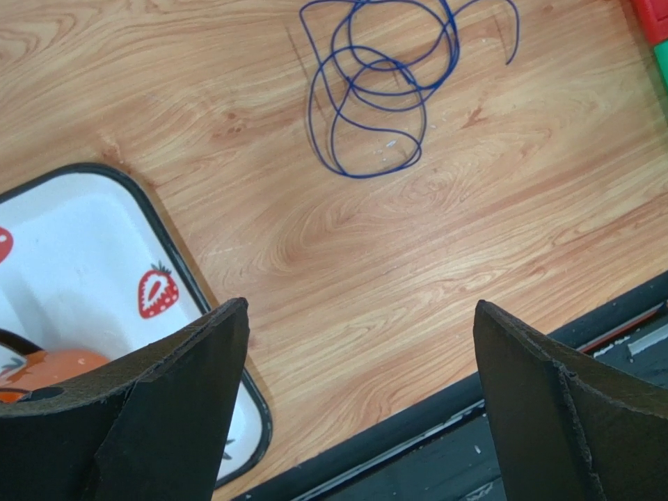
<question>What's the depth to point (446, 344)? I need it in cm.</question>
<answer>38.7 centimeters</answer>
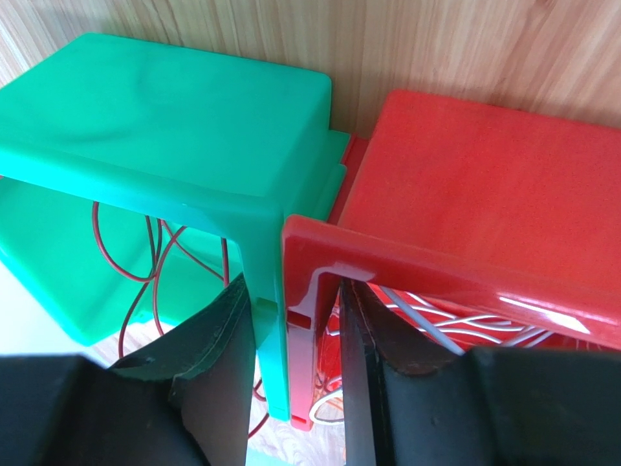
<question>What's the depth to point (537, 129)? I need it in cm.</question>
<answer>12.7 centimeters</answer>
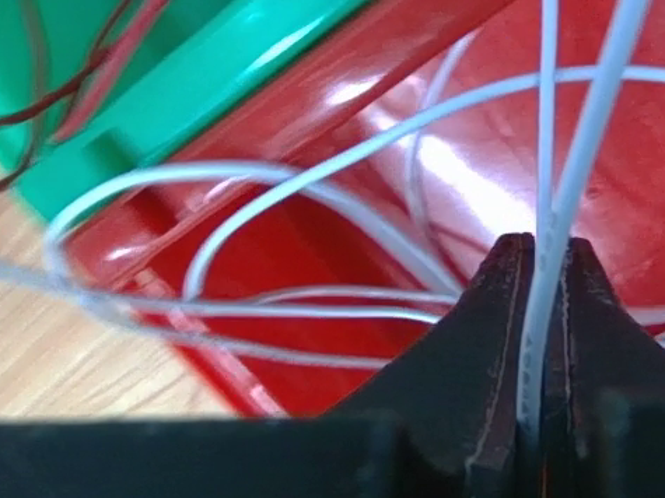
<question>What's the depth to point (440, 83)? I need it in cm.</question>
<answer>19.1 centimeters</answer>
